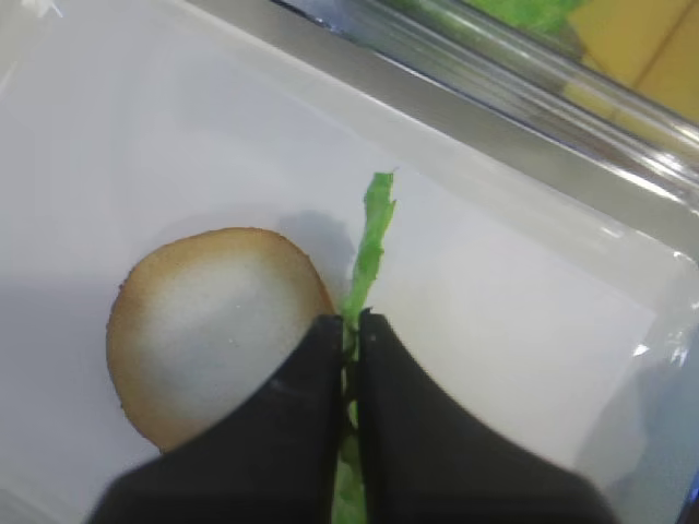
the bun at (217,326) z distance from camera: 214 mm
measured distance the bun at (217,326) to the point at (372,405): 142 mm
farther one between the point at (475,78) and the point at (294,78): the point at (294,78)
